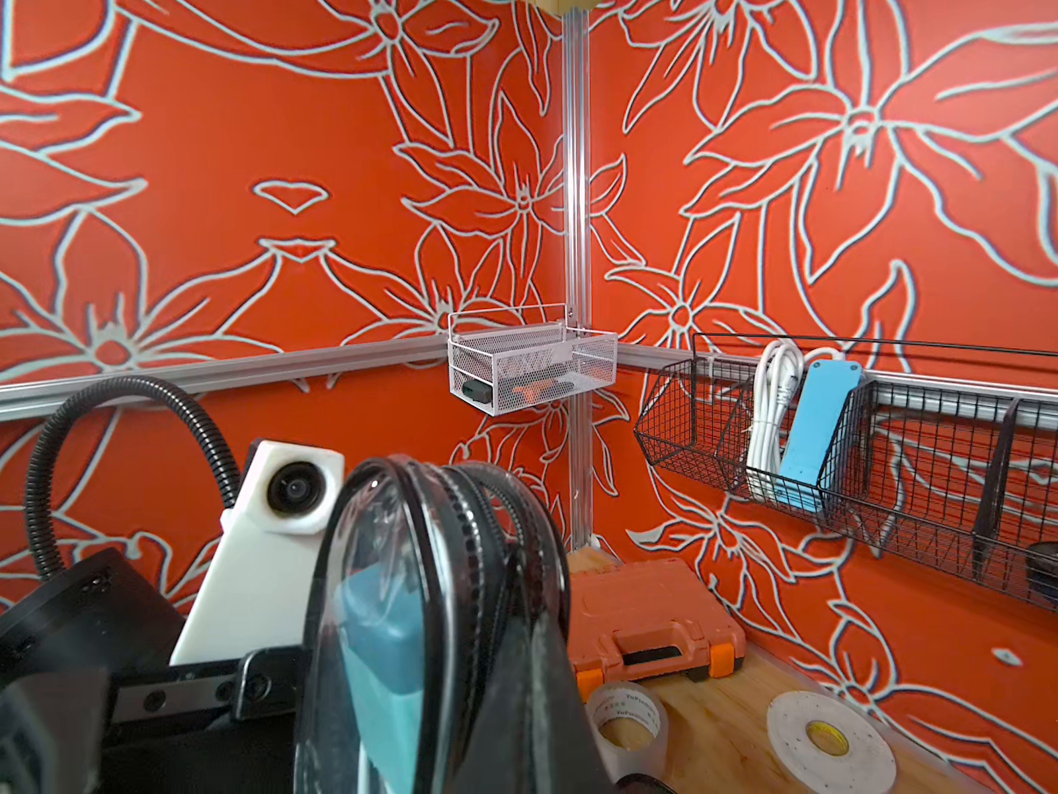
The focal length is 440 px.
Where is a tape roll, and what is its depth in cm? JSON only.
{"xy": [826, 742], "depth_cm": 51.5}
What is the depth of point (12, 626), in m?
0.175
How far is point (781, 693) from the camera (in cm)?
58.6
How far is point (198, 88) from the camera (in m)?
0.501
